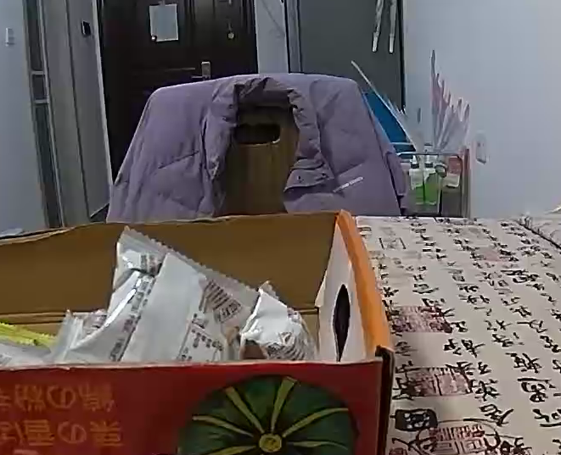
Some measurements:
How far is point (69,235) from me, looking through this camera?
Options: 58.5 inches | 16.2 inches | 30.8 inches | 111.1 inches
-> 16.2 inches
ok so point (475,245) and point (395,37), which one is further away from the camera in this shot
Options: point (475,245) | point (395,37)
-> point (395,37)
Please determine whether point (530,68) is closer to the camera than point (485,124).
Options: No | Yes
-> Yes
What is the distance between the camera and point (216,418)?
Options: 4.2 inches | 2.3 inches | 1.3 inches | 7.6 inches
-> 7.6 inches
How far is point (248,408) from where the picture was taken?
Options: 15.8 inches | 33.2 inches | 7.5 inches | 69.7 inches
-> 7.5 inches
What's the length of the vector from point (248,408) to point (475,245)?
Options: 18.3 inches | 49.1 inches | 80.4 inches | 30.0 inches
-> 18.3 inches
How much distance lies between point (395,37) and point (485,124), point to point?
Options: 51.5 inches | 145.1 inches | 102.7 inches | 72.7 inches
-> 51.5 inches
